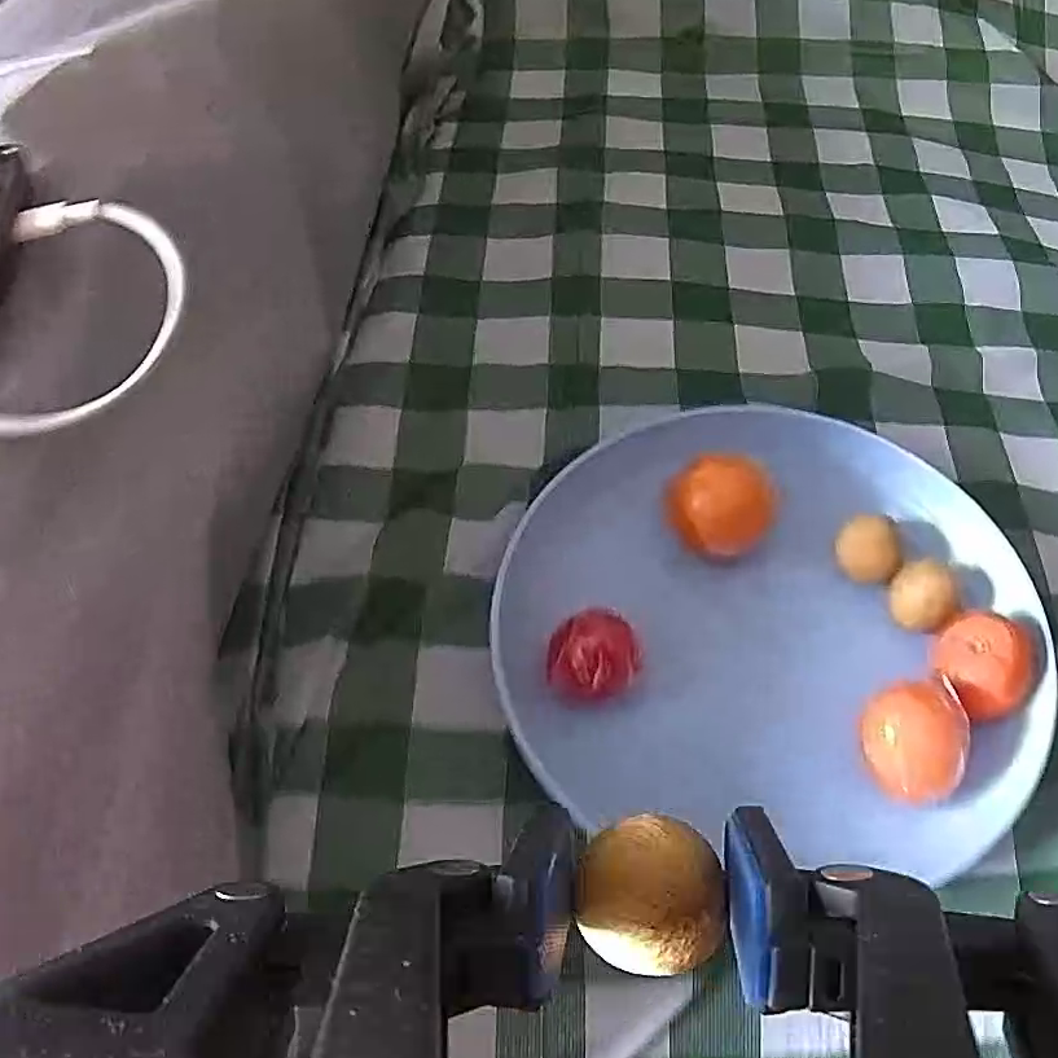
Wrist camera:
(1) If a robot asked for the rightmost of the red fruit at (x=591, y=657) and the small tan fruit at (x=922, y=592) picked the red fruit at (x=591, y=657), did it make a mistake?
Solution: Yes.
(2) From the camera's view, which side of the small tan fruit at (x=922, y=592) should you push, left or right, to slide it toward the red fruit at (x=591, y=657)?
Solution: Right.
